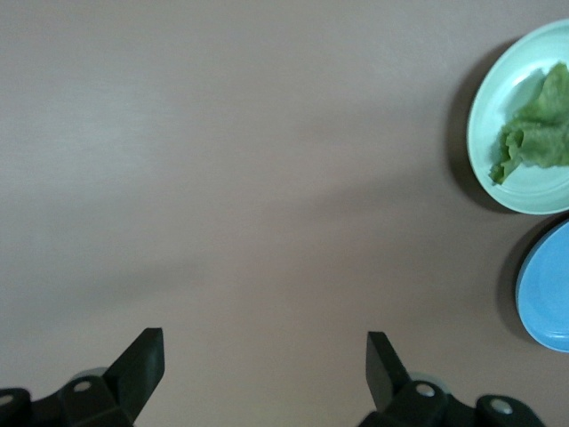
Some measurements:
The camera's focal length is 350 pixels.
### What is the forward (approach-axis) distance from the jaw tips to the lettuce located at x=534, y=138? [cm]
22 centimeters

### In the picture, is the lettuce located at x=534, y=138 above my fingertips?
Yes

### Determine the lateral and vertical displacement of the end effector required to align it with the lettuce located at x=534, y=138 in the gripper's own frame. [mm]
277 millimeters right, then 129 millimeters up

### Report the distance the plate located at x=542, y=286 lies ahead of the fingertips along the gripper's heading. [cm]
27 centimeters

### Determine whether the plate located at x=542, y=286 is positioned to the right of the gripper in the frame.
Yes

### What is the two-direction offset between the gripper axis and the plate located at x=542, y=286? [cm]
34 centimeters right, then 5 centimeters down

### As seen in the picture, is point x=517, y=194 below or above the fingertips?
Above

